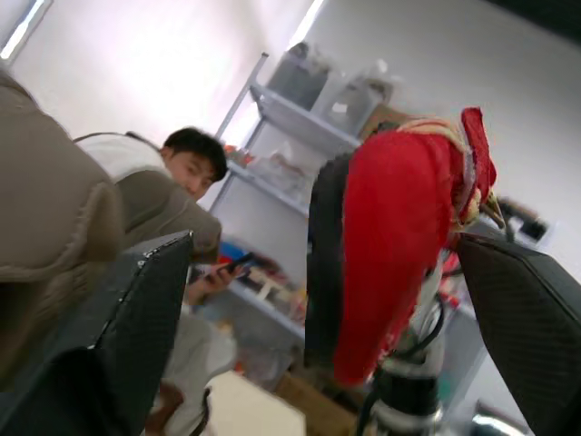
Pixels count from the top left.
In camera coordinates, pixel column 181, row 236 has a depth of 9.6 cm.
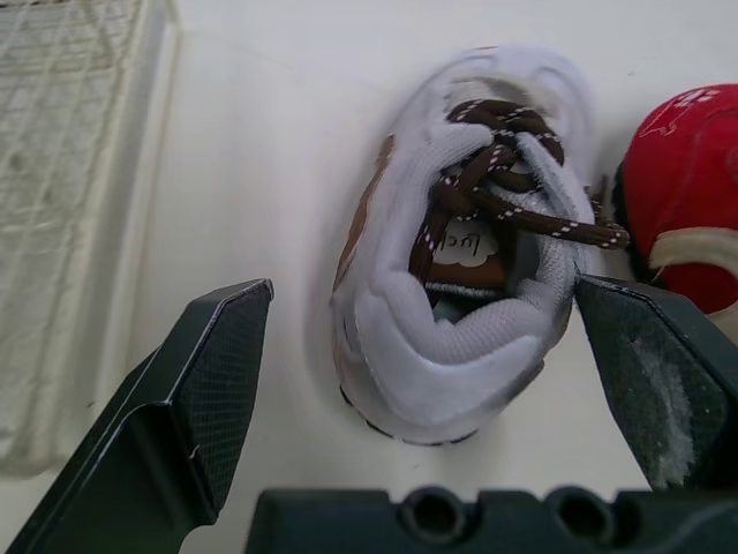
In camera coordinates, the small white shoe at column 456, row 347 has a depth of 9.3 cm.
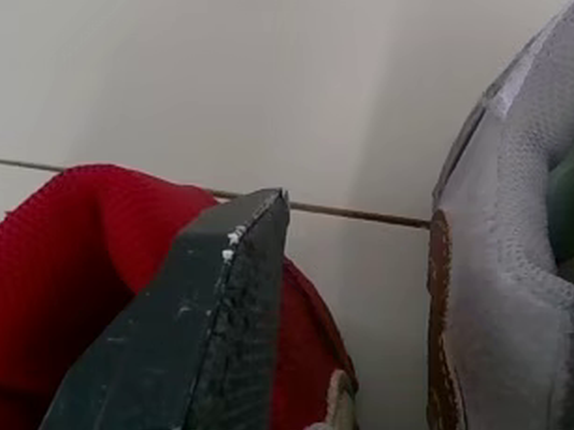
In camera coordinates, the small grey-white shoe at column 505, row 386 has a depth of 8.6 cm.
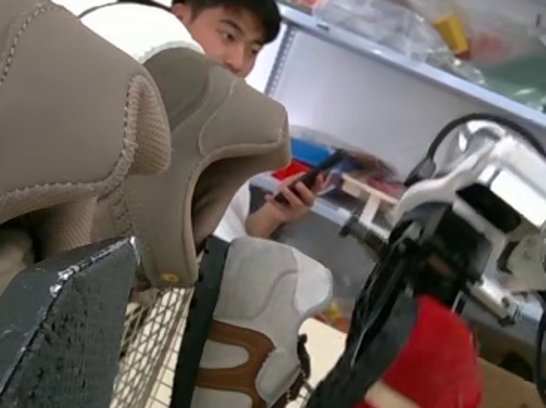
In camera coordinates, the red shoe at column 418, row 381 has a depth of 25.3 cm.
